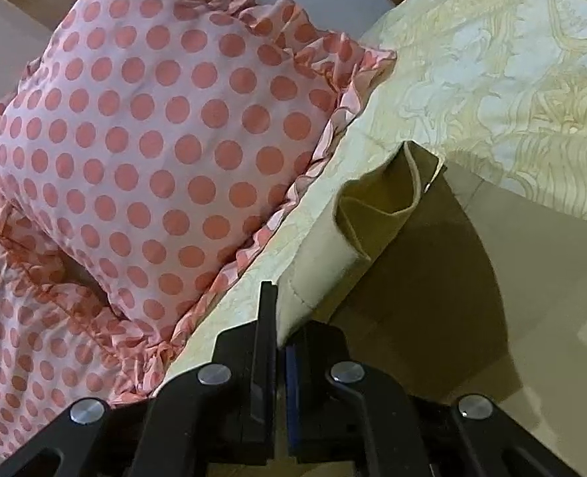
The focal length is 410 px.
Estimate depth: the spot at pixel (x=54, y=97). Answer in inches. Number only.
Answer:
15.7
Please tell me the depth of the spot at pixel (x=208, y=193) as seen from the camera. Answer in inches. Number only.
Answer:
15.7
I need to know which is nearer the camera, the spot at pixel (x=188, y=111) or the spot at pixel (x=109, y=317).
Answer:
spot at pixel (x=188, y=111)
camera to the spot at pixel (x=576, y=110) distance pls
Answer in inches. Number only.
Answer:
5.7
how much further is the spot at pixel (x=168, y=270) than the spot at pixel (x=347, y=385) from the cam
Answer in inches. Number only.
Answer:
13.8
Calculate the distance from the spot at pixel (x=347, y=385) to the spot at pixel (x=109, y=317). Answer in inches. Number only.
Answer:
21.9
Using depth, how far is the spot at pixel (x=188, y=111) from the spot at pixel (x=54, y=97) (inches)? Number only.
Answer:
7.1
